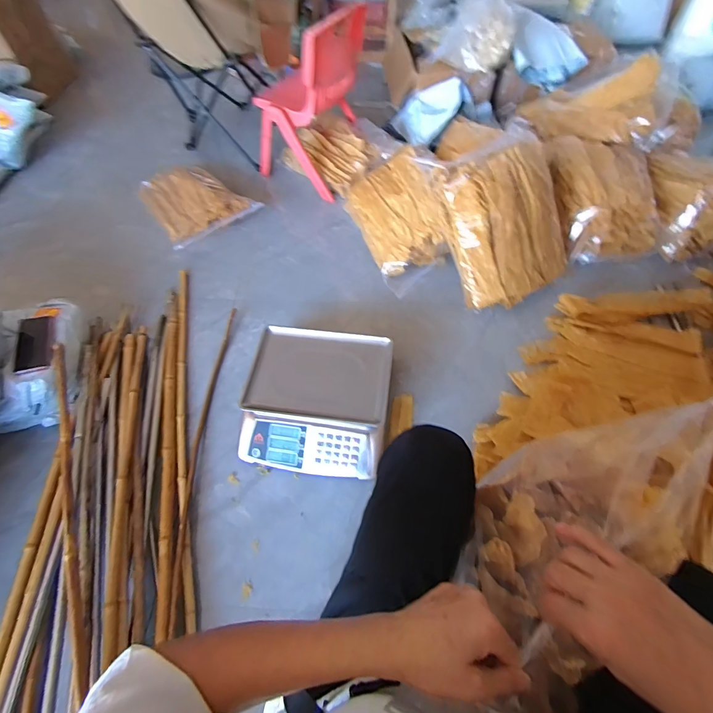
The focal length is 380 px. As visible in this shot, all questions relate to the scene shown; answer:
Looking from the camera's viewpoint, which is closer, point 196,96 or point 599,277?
point 599,277

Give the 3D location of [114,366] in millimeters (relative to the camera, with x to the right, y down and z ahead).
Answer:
(-650, 26, 1019)

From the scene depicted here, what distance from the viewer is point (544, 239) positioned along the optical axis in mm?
1034

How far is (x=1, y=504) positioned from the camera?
872 mm

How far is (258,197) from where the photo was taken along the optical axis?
141.4 centimetres

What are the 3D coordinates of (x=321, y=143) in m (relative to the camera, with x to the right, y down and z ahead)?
(-0.126, -0.771, 1.373)

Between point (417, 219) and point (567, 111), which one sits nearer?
point (417, 219)

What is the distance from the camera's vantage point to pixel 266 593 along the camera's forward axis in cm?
77.8

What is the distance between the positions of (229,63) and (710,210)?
58.13 inches

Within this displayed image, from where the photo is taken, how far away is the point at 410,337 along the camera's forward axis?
1071 mm

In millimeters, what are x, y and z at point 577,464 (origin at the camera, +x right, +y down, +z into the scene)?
(264, 128, 453)

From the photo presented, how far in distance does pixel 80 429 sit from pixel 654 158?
1774mm

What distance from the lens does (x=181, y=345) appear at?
1.07 metres

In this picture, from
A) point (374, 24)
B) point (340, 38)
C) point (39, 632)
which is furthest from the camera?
point (374, 24)

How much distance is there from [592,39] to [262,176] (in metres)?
1.41

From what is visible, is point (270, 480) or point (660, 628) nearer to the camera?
point (660, 628)

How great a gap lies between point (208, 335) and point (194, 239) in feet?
1.22

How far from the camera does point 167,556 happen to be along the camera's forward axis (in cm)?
77.7

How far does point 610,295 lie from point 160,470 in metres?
1.30

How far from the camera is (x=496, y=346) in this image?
1049 mm

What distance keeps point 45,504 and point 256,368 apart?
0.53 meters

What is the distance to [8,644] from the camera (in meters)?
0.71

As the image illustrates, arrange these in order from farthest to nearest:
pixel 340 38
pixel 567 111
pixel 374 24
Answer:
pixel 374 24 → pixel 567 111 → pixel 340 38
